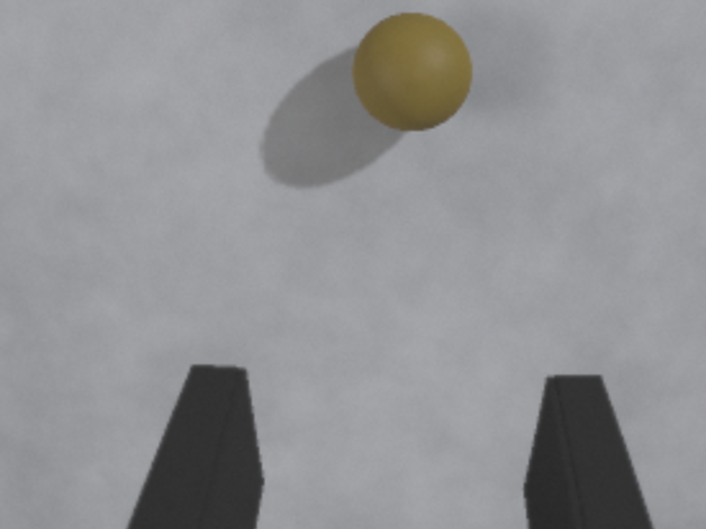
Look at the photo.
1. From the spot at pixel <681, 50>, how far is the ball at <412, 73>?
0.119 meters
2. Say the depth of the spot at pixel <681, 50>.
0.273 meters
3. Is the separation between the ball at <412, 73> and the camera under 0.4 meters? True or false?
true
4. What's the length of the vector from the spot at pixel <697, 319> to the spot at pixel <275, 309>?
0.188 meters
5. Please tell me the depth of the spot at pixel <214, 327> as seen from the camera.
0.326 meters
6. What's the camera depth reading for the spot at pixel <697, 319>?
0.316 meters
